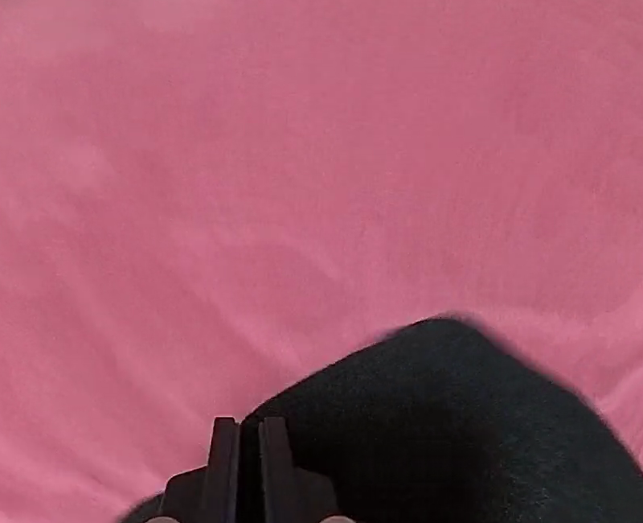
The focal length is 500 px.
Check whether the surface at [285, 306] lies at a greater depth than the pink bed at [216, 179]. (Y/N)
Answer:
N.
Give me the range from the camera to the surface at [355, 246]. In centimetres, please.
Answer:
25 centimetres.
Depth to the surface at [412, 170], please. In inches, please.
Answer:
11 inches.
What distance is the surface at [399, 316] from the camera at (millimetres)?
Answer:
221 millimetres.
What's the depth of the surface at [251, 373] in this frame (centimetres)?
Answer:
21 centimetres.
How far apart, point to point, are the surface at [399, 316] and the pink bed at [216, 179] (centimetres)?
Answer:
13 centimetres.
